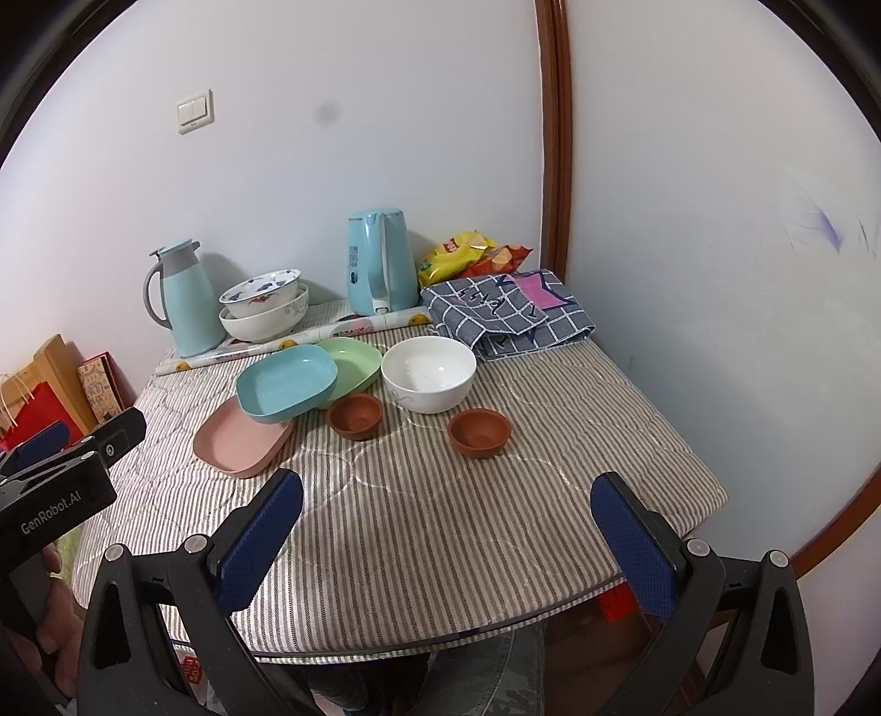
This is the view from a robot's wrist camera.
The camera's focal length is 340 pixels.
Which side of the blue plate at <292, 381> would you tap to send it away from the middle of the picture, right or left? right
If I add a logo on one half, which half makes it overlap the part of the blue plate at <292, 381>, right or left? left
